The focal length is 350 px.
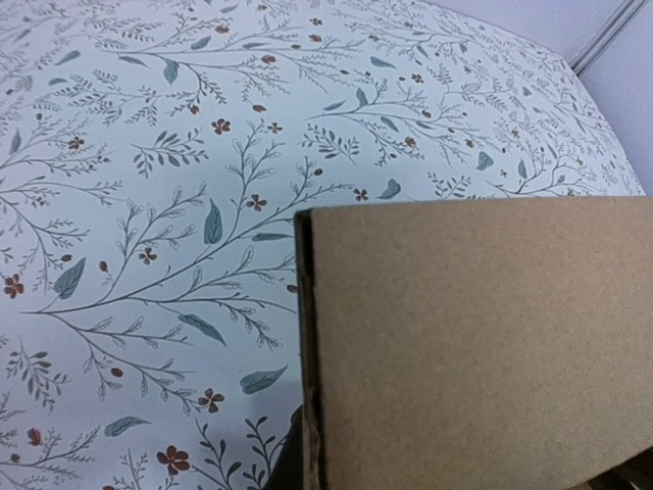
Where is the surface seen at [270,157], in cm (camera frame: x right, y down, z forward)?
(-4.2, -6.6, 27.1)

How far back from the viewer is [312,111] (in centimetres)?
30.3

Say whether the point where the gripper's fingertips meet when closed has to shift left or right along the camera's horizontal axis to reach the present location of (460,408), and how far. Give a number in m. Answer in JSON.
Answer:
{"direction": "right", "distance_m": 0.020}

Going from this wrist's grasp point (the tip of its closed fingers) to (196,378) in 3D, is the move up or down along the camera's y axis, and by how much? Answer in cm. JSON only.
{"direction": "down", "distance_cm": 3.2}

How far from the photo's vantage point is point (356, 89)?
0.330m

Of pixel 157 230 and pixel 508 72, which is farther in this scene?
pixel 508 72

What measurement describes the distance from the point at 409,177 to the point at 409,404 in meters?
0.271

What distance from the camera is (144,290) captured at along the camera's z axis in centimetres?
20.6

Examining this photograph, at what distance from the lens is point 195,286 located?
0.216m

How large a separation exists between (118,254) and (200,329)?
3.05 inches

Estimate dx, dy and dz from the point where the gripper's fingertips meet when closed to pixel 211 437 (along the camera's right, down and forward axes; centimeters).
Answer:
(-6.8, 6.7, 8.7)

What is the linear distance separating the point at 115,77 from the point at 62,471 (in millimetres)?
329

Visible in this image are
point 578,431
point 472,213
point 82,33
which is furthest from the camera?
point 82,33

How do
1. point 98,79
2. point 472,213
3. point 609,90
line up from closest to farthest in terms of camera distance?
point 472,213 < point 98,79 < point 609,90

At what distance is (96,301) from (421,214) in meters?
0.217

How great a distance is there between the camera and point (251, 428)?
188mm

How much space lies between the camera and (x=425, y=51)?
40.2 cm

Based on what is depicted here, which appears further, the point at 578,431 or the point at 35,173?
the point at 35,173

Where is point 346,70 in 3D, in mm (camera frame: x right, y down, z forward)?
(24, -179, 340)

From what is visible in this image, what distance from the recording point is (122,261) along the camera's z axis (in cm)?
20.9

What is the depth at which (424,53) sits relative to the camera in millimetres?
399

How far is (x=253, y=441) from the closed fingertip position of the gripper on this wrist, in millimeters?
124

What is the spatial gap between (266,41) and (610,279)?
377 mm

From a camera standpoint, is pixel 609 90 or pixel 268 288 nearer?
pixel 268 288

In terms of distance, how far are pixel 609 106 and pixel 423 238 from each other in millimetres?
843

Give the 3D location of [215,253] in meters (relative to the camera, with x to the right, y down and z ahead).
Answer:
(-0.073, 0.009, 0.228)

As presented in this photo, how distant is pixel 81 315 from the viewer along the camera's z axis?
187 mm
